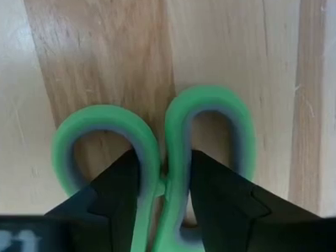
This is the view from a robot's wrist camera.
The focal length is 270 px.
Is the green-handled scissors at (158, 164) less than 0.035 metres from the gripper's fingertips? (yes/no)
Yes.
